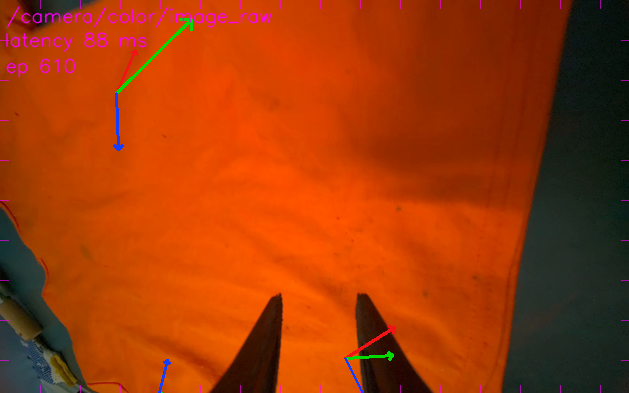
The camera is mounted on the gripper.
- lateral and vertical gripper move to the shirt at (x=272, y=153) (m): 0.03 left, 0.04 up
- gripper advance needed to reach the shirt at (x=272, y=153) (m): 0.07
